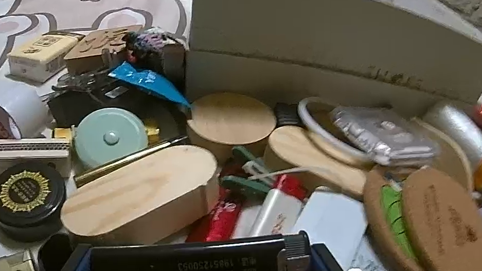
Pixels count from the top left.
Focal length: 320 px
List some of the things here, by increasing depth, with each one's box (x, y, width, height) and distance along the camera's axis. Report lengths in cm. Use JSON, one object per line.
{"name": "oval wooden box", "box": [61, 146, 158, 99], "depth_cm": 15.8}
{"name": "blue plastic packet", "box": [109, 62, 81, 45], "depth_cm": 22.2}

